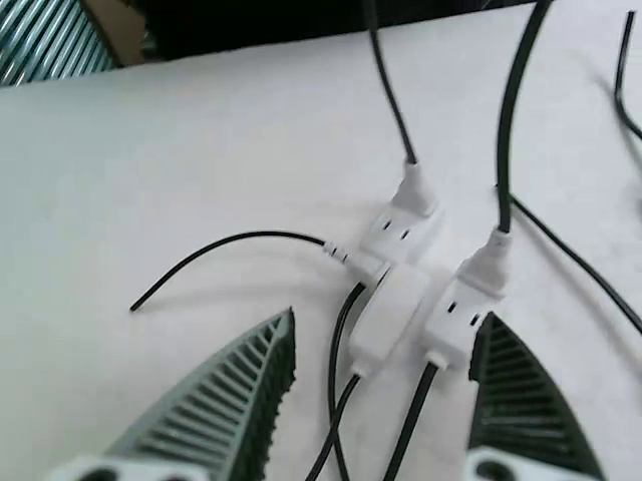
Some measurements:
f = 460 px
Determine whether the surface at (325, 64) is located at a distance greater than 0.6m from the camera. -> no
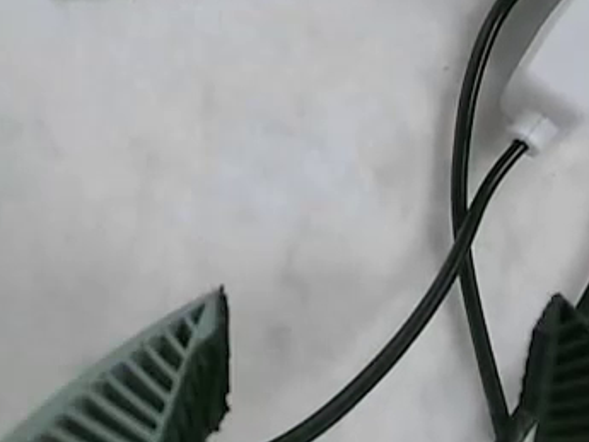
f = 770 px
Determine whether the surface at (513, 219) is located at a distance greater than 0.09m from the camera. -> yes
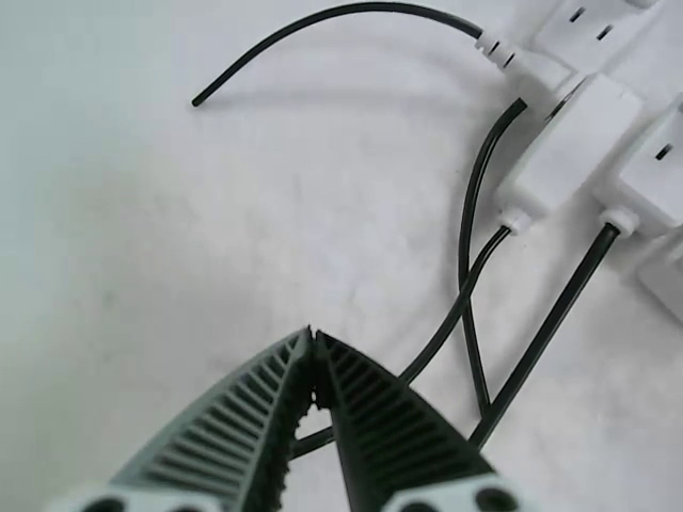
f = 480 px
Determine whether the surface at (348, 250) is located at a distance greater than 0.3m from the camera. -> no
